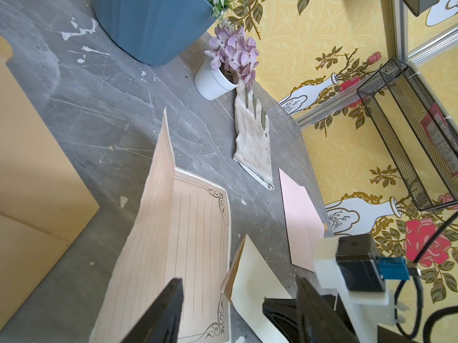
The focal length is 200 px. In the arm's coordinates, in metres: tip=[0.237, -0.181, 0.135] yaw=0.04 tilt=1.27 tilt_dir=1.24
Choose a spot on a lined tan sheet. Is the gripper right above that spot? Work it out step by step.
Lined tan sheet: at (179, 238)
Spot straight below the gripper: (116, 307)
Offset right in the image ~ 0.047 m
Offset up in the image ~ 0.065 m
Image right, in the arm's axes = (cos(yaw), sin(yaw)) = (cos(0.04), sin(0.04)) = (0.999, 0.040)
Image up, in the arm's axes = (-sin(yaw), cos(yaw)) = (-0.040, 0.999)
Move = offset right * image right + offset up * image up = 0.047 * (0.999, 0.040) + 0.065 * (-0.040, 0.999) = (0.044, 0.067) m
New position = tip + move = (0.237, -0.181) + (0.044, 0.067) = (0.281, -0.114) m
Length of the move = sqrt(0.044**2 + 0.067**2) = 0.080 m
Lined up (within 0.02 m)? 0.080 >= 0.02, so no
